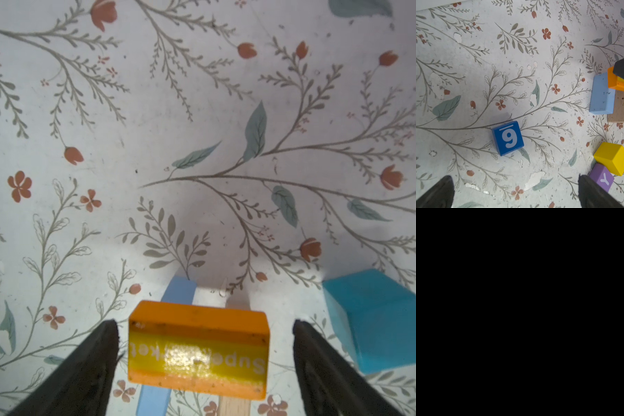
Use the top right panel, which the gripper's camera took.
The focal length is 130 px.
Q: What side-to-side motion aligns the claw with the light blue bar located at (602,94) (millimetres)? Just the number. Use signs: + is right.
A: 133
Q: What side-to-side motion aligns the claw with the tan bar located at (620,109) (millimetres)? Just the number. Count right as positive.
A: 167
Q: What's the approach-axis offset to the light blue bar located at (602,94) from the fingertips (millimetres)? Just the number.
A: 127
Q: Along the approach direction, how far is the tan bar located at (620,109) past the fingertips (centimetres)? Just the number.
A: 12.3
